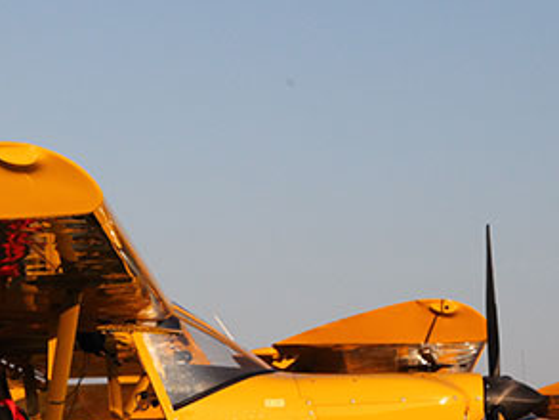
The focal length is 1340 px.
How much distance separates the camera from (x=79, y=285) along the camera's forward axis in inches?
342

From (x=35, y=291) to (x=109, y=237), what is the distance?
4.59 ft

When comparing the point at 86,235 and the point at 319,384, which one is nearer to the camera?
the point at 86,235

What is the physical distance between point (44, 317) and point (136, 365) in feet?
5.20

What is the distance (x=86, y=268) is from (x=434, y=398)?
323 centimetres

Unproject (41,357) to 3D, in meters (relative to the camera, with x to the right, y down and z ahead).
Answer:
(-1.88, 1.17, 10.64)

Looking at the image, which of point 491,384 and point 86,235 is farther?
point 491,384

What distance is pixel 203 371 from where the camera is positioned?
10021mm

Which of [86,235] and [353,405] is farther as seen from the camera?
[353,405]

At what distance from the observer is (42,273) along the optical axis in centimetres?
851

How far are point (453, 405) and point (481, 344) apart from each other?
11.1 ft

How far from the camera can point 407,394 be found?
1023 centimetres

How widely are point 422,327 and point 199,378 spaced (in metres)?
3.43

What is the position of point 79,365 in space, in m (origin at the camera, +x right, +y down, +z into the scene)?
(-1.63, 1.27, 10.94)

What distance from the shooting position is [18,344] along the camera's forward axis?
33.8 feet

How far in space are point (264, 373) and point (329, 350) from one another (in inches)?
138

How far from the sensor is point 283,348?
542 inches

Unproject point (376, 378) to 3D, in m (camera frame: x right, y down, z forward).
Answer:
(0.75, 1.31, 10.35)

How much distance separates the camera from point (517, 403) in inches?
430

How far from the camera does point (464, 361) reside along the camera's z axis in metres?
14.1

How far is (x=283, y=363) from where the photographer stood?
14261mm
